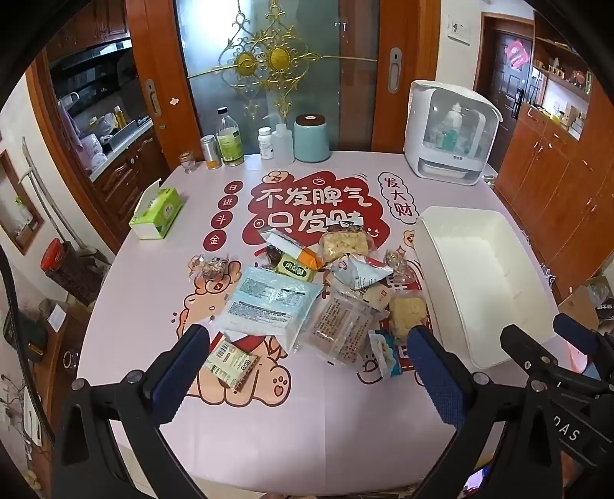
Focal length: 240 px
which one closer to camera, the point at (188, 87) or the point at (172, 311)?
the point at (172, 311)
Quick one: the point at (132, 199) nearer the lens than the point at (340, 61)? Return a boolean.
false
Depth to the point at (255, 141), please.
28.5 in
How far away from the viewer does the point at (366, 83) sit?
22.1 in
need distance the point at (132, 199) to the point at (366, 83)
60.8 in
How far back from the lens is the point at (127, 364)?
12.4 in
